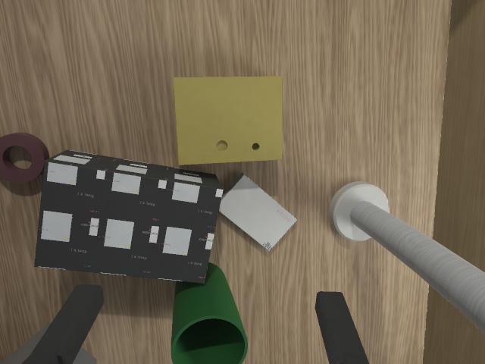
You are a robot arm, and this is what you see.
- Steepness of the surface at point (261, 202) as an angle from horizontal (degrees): 0 degrees
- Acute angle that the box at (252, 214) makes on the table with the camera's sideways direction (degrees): 42 degrees
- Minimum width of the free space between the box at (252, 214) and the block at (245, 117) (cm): 2.4 centimetres
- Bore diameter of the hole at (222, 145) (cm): 1.4 centimetres
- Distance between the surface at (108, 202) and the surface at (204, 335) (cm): 22.2 centimetres
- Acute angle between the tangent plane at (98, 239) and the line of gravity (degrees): 90 degrees
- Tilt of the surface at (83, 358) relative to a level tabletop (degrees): 90 degrees
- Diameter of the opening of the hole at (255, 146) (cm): 0.9 centimetres
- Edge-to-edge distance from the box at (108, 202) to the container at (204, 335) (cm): 0.6 centimetres
